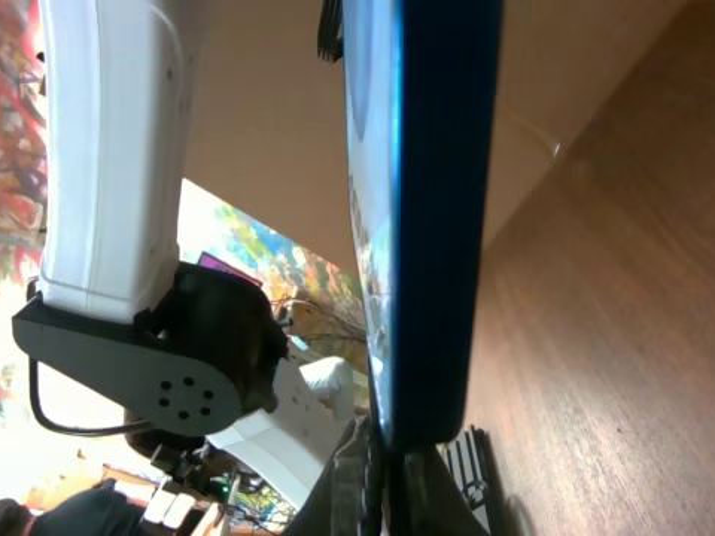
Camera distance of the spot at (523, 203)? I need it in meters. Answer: Depth: 0.811 m.
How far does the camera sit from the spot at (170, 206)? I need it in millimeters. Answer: The camera is 279 mm from the spot at (170, 206).
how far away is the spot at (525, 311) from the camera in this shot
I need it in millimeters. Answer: The camera is 657 mm from the spot at (525, 311).
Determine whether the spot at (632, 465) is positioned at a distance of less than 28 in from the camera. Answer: yep
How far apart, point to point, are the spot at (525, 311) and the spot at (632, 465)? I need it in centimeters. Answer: My estimate is 27.7 cm.
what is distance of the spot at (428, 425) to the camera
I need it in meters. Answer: It's roughly 0.067 m from the lens.
